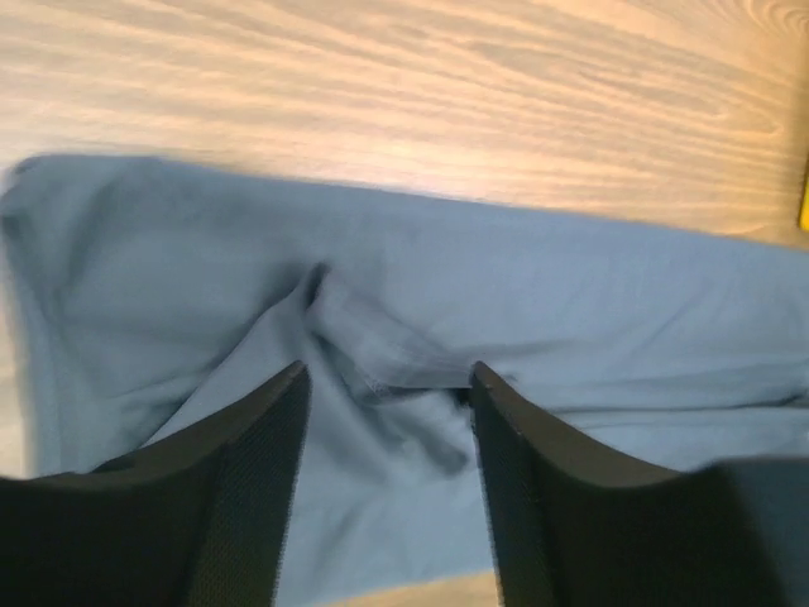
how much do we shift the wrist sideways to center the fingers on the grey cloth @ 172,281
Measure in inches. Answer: left: 3.6 in
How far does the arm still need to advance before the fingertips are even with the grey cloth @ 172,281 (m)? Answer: approx. 0.058 m
